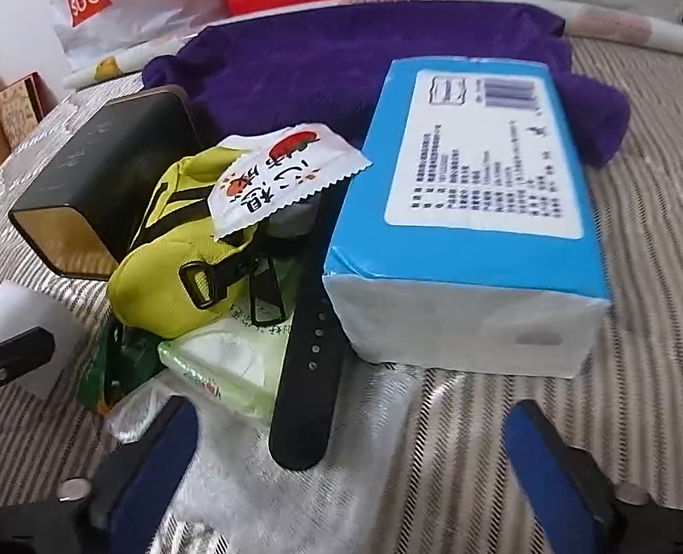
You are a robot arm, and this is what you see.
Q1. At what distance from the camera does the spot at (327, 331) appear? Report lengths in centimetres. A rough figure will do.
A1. 16 centimetres

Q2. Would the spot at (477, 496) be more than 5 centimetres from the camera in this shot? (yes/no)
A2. yes

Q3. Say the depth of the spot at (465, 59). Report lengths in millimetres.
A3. 205 millimetres

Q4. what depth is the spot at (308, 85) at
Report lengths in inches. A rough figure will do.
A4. 13 inches

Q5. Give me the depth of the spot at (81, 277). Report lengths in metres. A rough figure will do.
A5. 0.24 metres

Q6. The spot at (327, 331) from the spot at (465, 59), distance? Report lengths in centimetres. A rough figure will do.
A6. 16 centimetres

